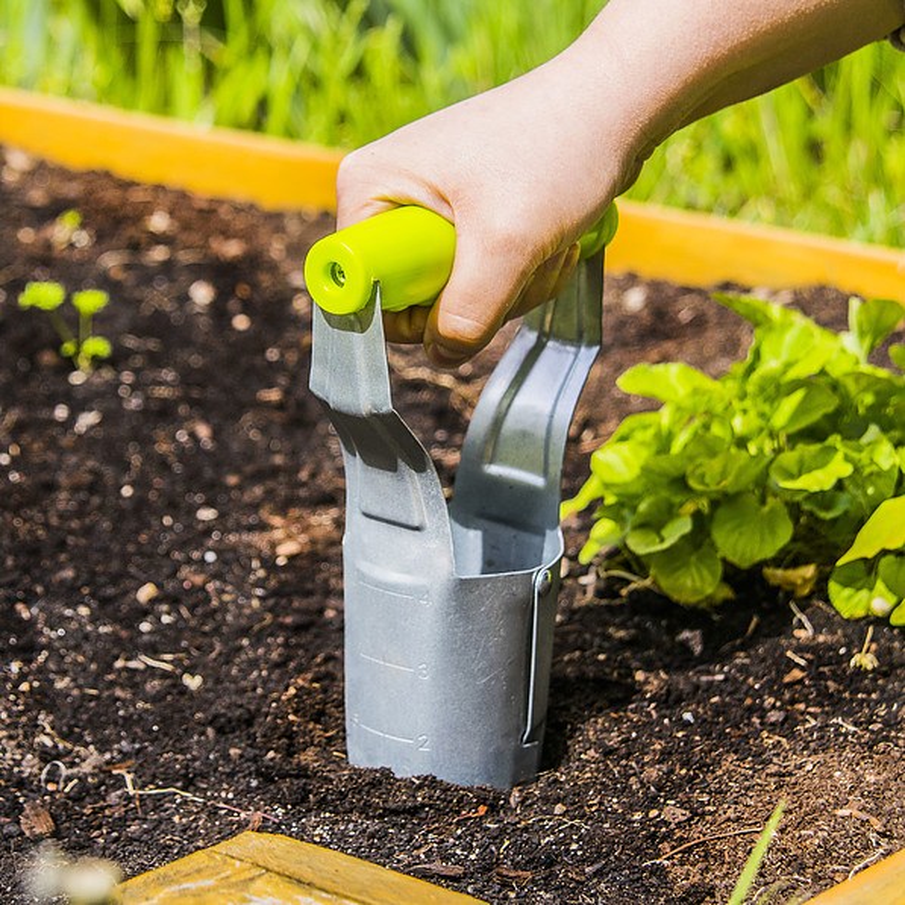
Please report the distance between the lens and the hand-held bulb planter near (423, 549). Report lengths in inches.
29.7 in
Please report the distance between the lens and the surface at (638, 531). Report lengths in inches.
34.1 in
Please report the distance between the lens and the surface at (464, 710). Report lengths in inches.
30.6 in
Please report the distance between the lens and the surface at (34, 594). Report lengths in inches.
36.9 in
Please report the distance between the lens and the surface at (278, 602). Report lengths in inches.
37.1 in
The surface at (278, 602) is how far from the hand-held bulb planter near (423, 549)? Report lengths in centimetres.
20.2 cm
